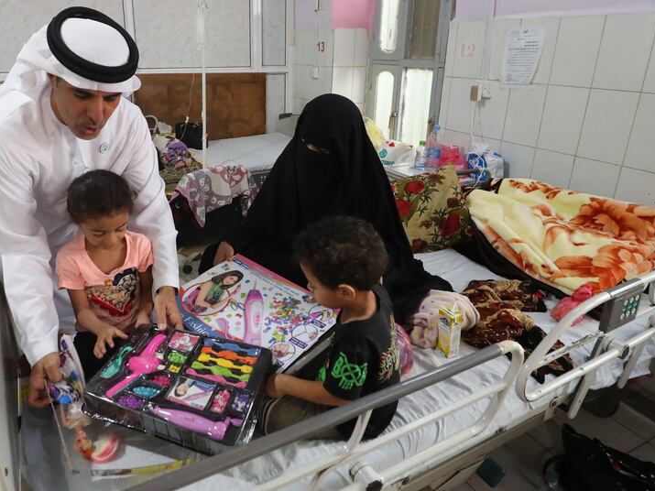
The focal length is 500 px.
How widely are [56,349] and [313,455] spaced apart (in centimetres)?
77

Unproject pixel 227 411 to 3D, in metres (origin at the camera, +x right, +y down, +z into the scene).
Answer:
(-0.26, 0.44, 1.31)

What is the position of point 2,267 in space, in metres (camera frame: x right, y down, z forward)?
(-0.94, 0.06, 1.44)

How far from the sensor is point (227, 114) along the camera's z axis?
525cm

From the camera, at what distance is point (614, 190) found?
8.96 feet

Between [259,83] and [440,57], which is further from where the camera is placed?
[259,83]

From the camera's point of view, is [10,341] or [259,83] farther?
[259,83]

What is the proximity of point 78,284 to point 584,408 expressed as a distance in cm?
253

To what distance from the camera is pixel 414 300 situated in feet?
6.84

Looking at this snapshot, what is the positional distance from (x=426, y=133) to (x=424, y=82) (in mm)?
465

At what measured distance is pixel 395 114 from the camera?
4425mm

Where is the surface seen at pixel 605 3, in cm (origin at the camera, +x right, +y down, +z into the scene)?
(146, -127, 264)

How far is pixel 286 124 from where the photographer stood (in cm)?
549

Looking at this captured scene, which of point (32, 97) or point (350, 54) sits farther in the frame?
point (350, 54)

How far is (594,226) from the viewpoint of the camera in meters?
2.61

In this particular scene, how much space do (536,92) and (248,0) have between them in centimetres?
327

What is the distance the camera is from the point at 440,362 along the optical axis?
1876mm

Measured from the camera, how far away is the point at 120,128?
1635mm

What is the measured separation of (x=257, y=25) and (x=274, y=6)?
269 millimetres

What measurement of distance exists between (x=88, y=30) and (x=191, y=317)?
3.15 ft

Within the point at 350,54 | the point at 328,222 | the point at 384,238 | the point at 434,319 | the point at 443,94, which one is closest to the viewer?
the point at 328,222

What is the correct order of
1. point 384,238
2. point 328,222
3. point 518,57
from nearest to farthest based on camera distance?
1. point 328,222
2. point 384,238
3. point 518,57

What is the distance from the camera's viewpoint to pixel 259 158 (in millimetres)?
4559
